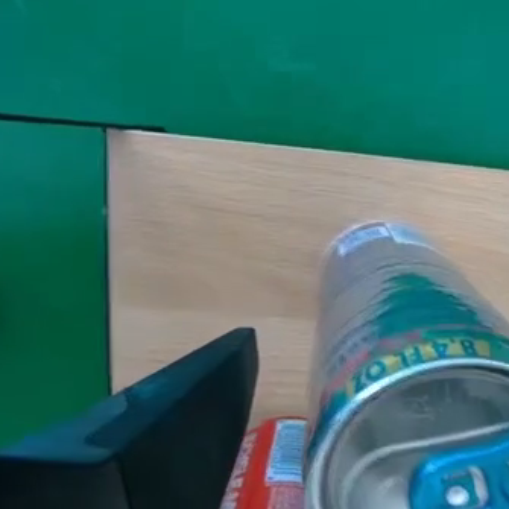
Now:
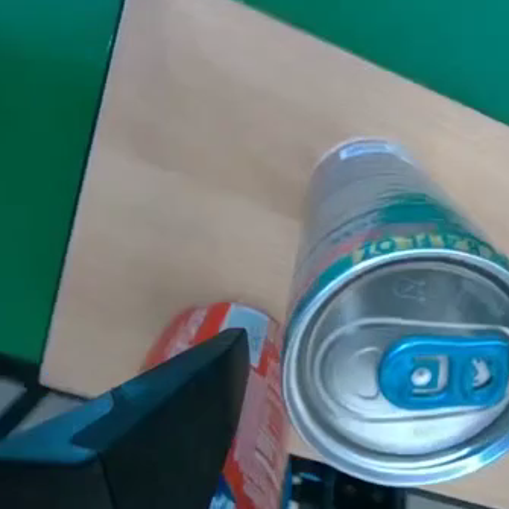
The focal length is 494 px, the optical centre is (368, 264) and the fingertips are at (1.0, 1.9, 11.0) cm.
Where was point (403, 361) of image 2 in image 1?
[432, 485]
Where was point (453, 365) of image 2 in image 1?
[488, 474]
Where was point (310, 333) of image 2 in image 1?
[327, 477]
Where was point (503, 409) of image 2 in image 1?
out of view
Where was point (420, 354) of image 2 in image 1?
[448, 473]
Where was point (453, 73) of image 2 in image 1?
[431, 134]
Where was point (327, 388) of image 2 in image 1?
out of view
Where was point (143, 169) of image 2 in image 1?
[163, 315]
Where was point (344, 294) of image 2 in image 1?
[348, 431]
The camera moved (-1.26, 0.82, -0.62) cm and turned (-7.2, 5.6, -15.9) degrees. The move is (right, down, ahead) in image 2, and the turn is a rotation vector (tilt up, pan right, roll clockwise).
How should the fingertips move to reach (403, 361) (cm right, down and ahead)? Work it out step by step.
Same point in image 1: (432, 485)
Lens distortion: small
Corrected for the turn = (432, 485) rotated by (7.2, -5.6, 15.9) degrees = (331, 416)
Parallax in x = 331 - 403 = -72 px
Pixels from centre = 331 - 368 = -37 px
Depth = (focal length * move right - pixels from centre * move ahead) / parallax = (494 * (-1.26) - (-37) * (-0.62)) / (-72) = (-622.44 - 22.94) / (-72) = -645.38 / (-72) = 9.0 cm
Right of the camera = (x - centre x) * depth / focal length = (403 - 368) * 9.0 / 494 = 0.6 cm
Down from the camera = (y - centre y) * depth / focal length = (361 - 264) * 9.0 / 494 = 1.8 cm
From the fingertips = (right, down, depth) - fingertips = (0.6, 1.8, 9.0) - (1.0, 1.9, 11.0) = (-0.4, -0.1, -2.0) cm
Is that point where the fingertips would close? yes
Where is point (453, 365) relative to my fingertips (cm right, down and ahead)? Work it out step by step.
Same point in image 1: (488, 474)
Lens distortion: small
Corrected for the turn = (488, 474) rotated by (7.2, -5.6, 15.9) degrees = (384, 419)
Parallax in x = 384 - 453 = -69 px
Pixels from centre = 384 - 368 = 16 px
Depth = (focal length * move right - pixels from centre * move ahead) / parallax = (494 * (-1.26) - 16 * (-0.62)) / (-69) = (-622.44 - (-9.92)) / (-69) = -612.52 / (-69) = 8.9 cm
Right of the camera = (x - centre x) * depth / focal length = (453 - 368) * 8.9 / 494 = 1.5 cm
Down from the camera = (y - centre y) * depth / focal length = (365 - 264) * 8.9 / 494 = 1.8 cm
From the fingertips = (right, down, depth) - fingertips = (1.5, 1.8, 8.9) - (1.0, 1.9, 11.0) = (0.5, -0.1, -2.1) cm
Is that point where the fingertips would close? yes
